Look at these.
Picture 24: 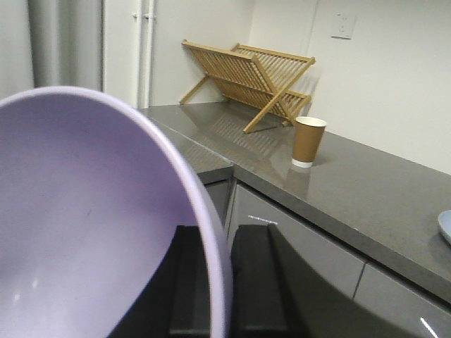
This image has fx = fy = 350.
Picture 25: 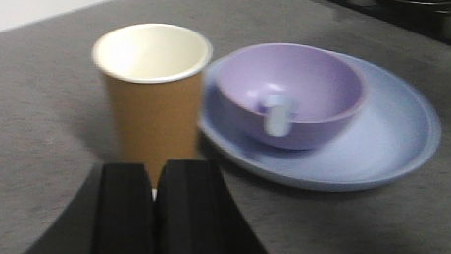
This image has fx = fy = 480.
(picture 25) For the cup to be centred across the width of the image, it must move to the right.
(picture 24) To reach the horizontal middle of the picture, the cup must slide left.
